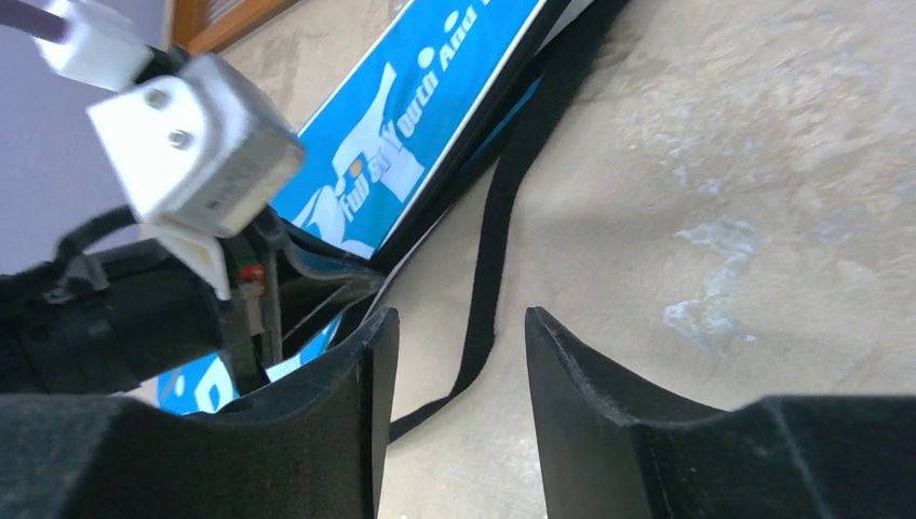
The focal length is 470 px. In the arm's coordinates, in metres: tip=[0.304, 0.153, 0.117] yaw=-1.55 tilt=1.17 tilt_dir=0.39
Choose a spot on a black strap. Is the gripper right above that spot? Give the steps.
Black strap: pixel (574, 49)
Where the gripper would land: (607, 320)
Error right in the image ≈ -0.009 m
Error up in the image ≈ 0.146 m
Image right, in the arm's axes = (cos(yaw), sin(yaw)) = (cos(-1.55), sin(-1.55)) = (0.021, -1.000)
Image up, in the arm's axes = (-sin(yaw), cos(yaw)) = (1.000, 0.021)
Move = error right × image right + error up × image up = -0.009 × (0.021, -1.000) + 0.146 × (1.000, 0.021) = (0.146, 0.012) m
Target = tip + move = (0.304, 0.153) + (0.146, 0.012) = (0.450, 0.165) m
Distance to move = √(0.146² + 0.012²) = 0.146 m
Lined up (within 0.02 m)? 0.146 ≥ 0.02, so no
